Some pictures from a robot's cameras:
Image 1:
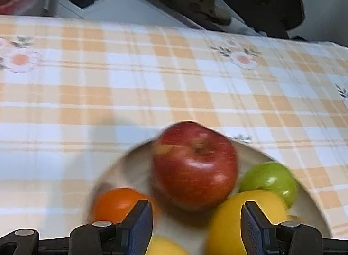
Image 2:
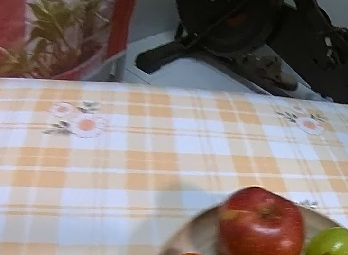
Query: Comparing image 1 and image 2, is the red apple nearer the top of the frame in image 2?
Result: no
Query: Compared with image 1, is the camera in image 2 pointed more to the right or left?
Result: left
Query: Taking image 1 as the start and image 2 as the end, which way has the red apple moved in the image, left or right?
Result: right
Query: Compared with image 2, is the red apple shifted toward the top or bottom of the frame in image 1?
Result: top
